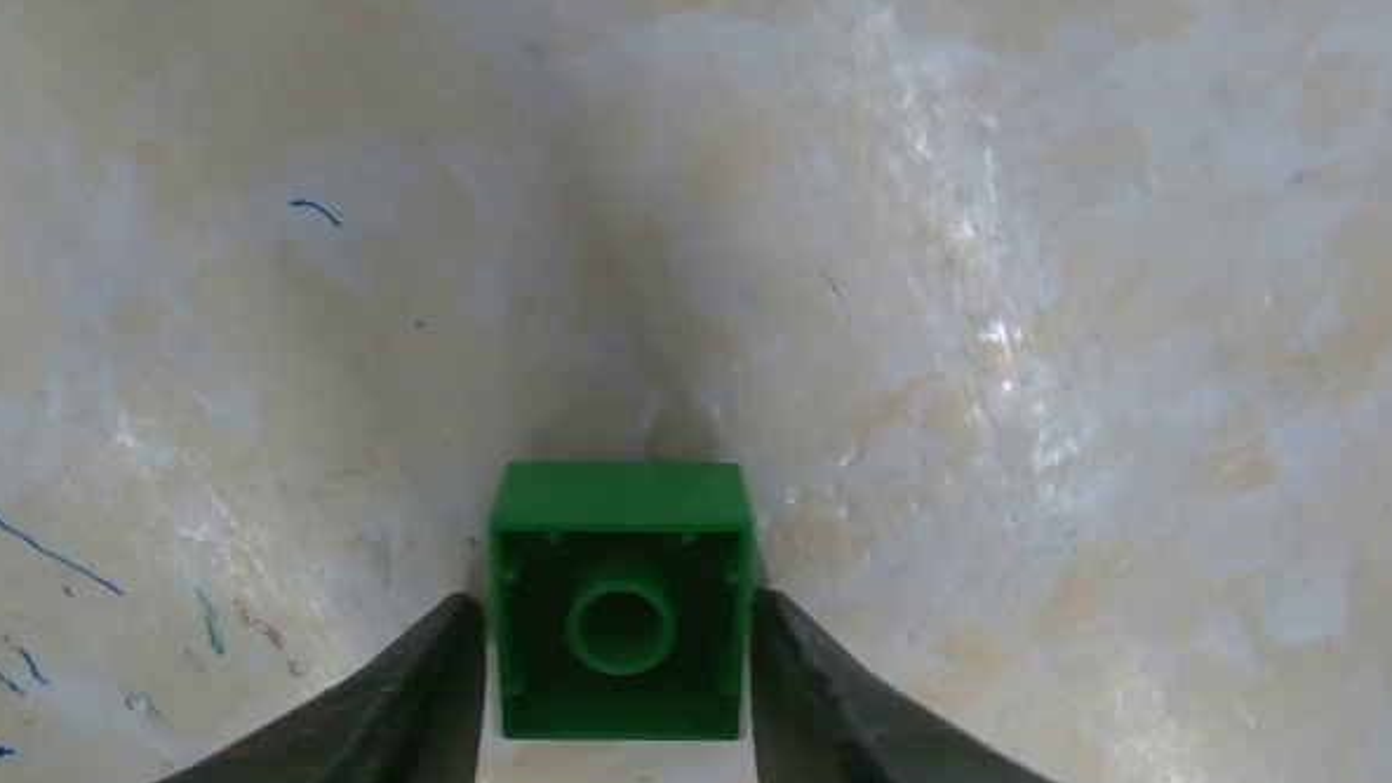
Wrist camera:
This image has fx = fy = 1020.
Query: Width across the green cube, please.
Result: It's about 33 millimeters across.
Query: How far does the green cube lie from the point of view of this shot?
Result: Estimated at 133 millimeters.
